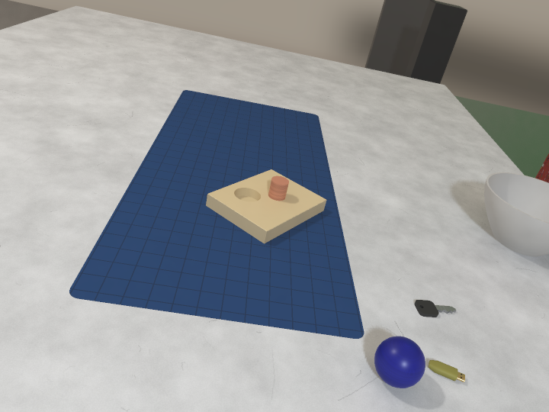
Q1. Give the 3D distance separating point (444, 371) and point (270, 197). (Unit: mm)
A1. 272

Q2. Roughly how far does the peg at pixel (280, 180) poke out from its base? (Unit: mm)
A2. 22

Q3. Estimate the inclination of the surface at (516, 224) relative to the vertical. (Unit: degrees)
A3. 23

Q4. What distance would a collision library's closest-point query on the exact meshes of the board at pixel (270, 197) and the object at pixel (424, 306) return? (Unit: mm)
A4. 160

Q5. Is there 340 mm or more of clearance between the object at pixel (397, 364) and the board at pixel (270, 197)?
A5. No.

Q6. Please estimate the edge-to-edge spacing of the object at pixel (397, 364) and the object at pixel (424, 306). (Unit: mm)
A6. 76

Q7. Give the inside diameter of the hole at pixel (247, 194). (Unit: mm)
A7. 33

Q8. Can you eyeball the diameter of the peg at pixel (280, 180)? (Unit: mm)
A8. 21

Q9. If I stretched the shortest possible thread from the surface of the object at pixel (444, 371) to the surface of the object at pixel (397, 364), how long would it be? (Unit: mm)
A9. 21

